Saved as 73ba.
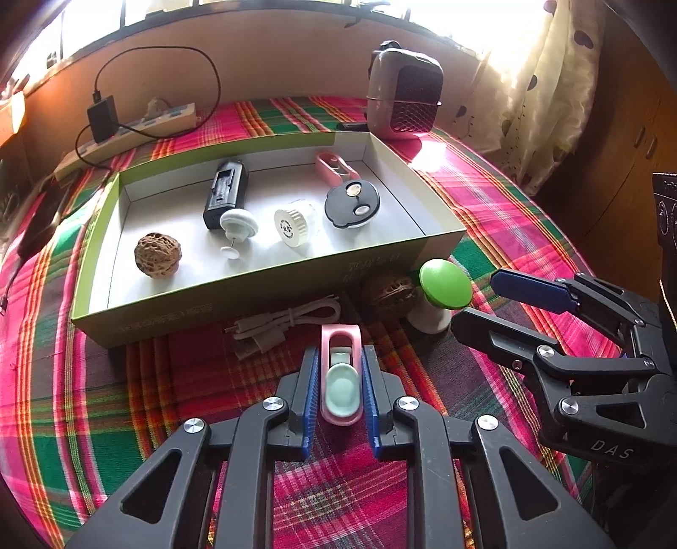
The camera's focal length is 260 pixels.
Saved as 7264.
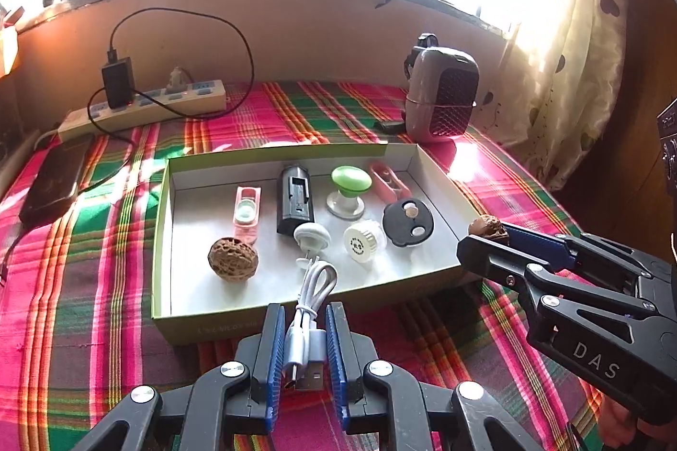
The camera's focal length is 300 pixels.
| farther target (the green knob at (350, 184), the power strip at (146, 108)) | The power strip. |
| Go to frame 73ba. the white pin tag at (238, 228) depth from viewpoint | 14.9 cm. |
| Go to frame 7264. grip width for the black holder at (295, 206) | 2.5 cm. |
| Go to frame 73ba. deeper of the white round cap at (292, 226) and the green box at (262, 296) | The white round cap. |
